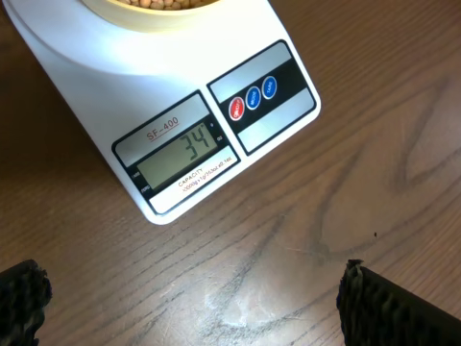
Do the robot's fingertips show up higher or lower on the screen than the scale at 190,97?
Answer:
lower
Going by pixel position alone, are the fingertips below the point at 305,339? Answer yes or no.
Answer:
no
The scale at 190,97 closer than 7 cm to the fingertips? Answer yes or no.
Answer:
no
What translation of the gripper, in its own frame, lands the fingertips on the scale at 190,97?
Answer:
0.3 cm left, 2.8 cm up, 12.7 cm forward
